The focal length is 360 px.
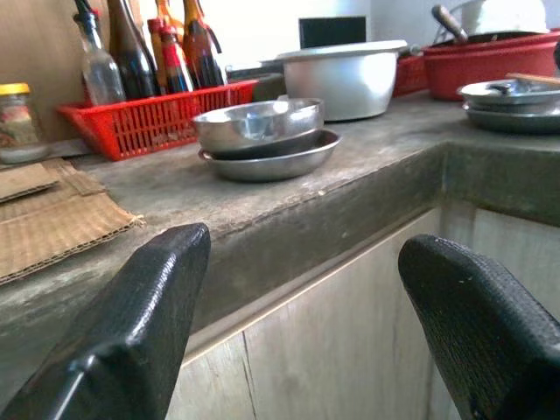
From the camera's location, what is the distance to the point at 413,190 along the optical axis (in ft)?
1.385

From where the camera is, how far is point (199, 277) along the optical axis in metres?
0.096

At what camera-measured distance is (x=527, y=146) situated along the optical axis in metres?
0.385

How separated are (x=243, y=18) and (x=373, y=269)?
709mm

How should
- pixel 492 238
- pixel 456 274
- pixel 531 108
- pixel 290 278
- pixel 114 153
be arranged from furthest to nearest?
pixel 114 153, pixel 492 238, pixel 531 108, pixel 290 278, pixel 456 274

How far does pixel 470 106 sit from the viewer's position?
1.537ft

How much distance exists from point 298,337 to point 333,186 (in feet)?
0.510

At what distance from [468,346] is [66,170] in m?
0.536

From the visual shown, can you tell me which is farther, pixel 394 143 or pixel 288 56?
pixel 288 56

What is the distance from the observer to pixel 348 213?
356mm

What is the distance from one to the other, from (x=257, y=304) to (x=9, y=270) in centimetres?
18.2

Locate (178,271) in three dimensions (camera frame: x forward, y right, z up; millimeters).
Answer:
(74, -22, -13)

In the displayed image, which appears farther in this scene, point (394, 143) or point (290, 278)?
point (394, 143)

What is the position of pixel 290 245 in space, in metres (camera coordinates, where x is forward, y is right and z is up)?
(0.316, 0.007, -0.033)

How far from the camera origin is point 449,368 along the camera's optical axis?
7.7 cm

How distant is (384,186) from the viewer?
383mm

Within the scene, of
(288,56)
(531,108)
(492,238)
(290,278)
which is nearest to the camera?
(290,278)

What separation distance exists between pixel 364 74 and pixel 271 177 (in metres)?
0.333

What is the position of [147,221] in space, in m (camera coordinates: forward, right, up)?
(0.302, -0.115, -0.011)

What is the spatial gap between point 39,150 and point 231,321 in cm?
47.6

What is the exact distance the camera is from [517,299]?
0.063 metres

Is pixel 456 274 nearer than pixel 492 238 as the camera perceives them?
Yes

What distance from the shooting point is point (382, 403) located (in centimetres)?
52.4
